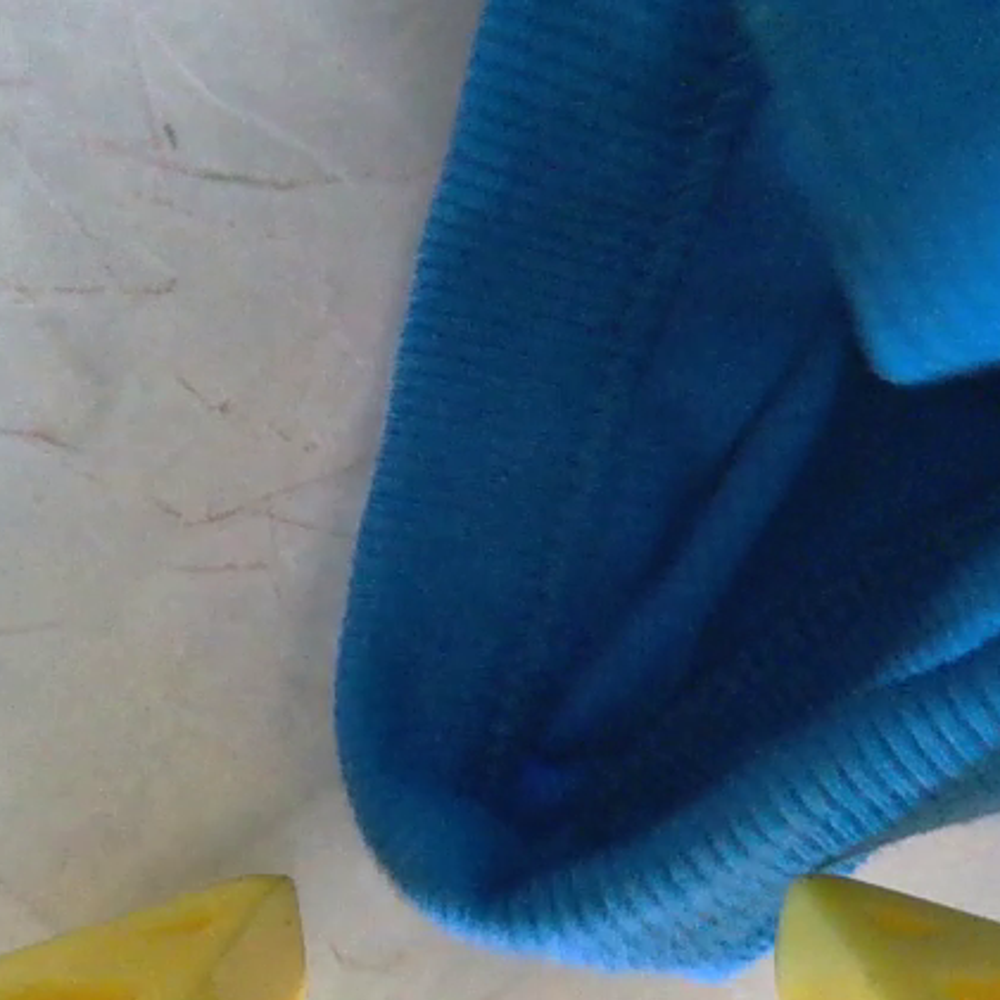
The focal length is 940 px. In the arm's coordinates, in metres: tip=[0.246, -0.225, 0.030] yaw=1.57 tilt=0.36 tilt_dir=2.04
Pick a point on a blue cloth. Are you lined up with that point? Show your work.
Blue cloth: at (839, 504)
Where the gripper would land: (540, 926)
Gap right in the picture ~ 0.034 m
Gap up in the picture ~ 0.039 m
Picture right, in the arm's axes = (cos(yaw), sin(yaw)) = (cos(1.57), sin(1.57)) = (0.001, 1.000)
Picture up, in the arm's axes = (-sin(yaw), cos(yaw)) = (-1.000, 0.001)
Move = gap right * picture right + gap up * picture up = 0.034 * (0.001, 1.000) + 0.039 * (-1.000, 0.001) = (-0.039, 0.034) m
New position = tip + move = (0.246, -0.225) + (-0.039, 0.034) = (0.207, -0.191) m
Length of the move = sqrt((-0.039)**2 + 0.034**2) = 0.052 m
Lined up (within 0.02 m)? 0.052 >= 0.02, so no
